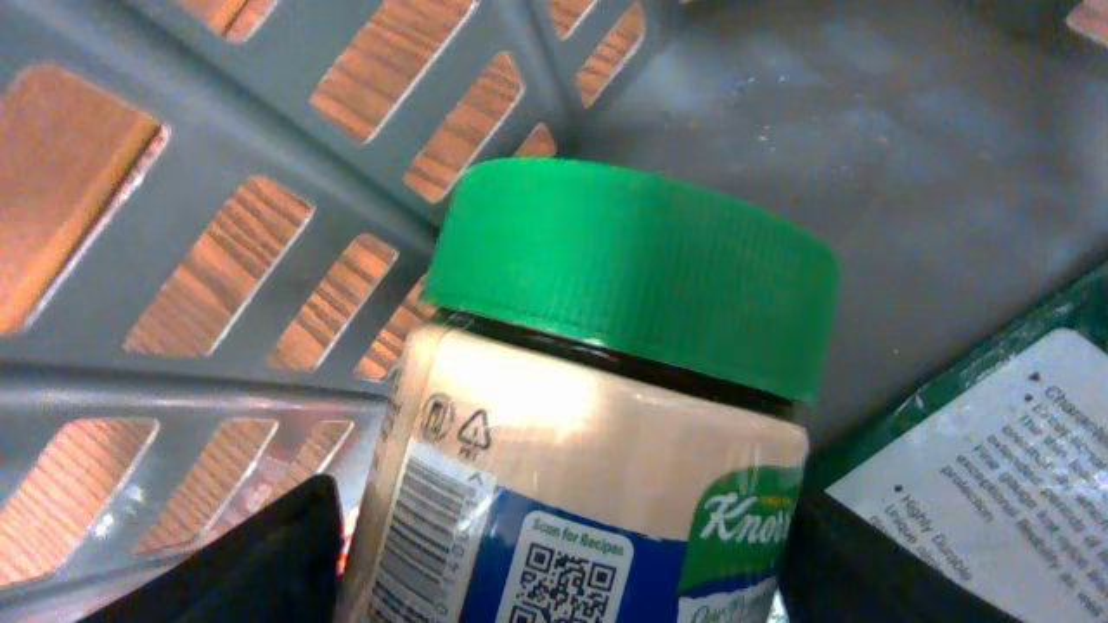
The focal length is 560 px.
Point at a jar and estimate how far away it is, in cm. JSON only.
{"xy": [582, 492], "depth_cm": 6.5}
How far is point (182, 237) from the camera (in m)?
0.07
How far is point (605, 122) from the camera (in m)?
0.14
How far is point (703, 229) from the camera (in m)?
0.07
